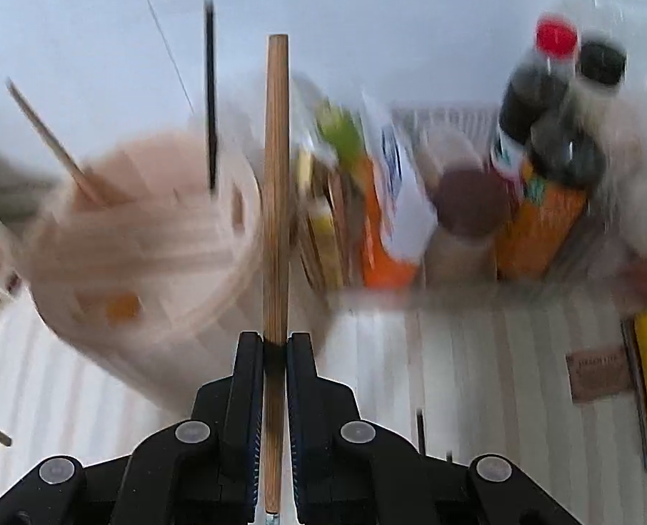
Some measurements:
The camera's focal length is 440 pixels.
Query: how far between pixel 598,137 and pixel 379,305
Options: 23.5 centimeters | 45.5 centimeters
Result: 23.5 centimeters
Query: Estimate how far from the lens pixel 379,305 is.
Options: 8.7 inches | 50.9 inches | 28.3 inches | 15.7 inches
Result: 15.7 inches
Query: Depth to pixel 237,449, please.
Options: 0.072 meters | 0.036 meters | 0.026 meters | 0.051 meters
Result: 0.072 meters
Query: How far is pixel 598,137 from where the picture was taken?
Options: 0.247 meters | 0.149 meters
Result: 0.247 meters
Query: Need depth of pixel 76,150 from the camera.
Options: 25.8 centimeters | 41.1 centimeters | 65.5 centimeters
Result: 41.1 centimeters
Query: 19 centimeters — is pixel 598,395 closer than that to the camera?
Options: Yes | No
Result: No
